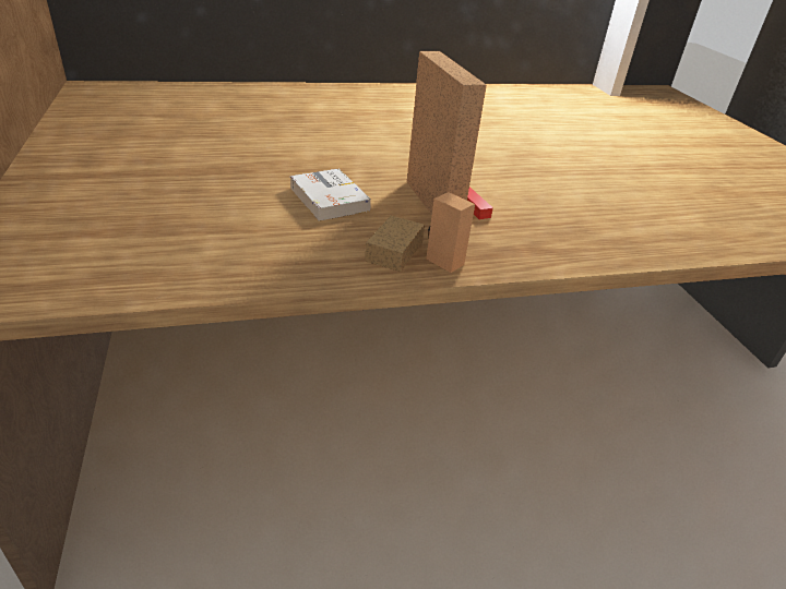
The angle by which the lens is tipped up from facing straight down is 54 degrees.
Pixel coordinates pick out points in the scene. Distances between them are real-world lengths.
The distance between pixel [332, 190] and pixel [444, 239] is 28 cm.
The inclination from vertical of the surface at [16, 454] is 0 degrees.
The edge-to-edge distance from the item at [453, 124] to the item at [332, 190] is 11 cm.
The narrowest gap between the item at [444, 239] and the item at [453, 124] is 8 cm.
